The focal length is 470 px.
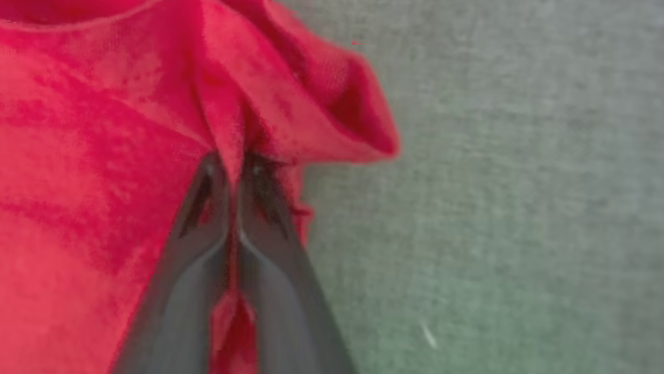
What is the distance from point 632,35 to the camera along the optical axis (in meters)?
0.09

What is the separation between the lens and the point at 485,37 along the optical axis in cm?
9.0

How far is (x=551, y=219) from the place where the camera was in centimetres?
9.3

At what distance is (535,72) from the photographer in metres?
0.09

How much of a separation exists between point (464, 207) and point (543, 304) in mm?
22

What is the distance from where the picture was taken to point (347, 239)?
0.317 feet

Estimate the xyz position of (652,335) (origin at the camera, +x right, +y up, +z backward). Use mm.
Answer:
(54, -25, -95)

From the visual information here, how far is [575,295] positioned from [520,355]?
0.01m

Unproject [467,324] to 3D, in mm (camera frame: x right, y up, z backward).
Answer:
(24, -25, -97)

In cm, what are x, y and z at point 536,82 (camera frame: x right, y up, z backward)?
(3.6, 1.9, -9.1)

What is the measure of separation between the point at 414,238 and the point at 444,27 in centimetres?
4.0

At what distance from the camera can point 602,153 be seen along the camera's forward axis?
91mm

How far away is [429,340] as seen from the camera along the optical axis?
0.10 meters

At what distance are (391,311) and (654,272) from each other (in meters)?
0.04

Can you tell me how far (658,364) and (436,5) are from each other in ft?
0.24

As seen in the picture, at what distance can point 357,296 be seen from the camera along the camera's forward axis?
9.8 cm

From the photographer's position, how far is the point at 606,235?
0.302ft

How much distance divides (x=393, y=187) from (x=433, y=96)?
1.9 cm
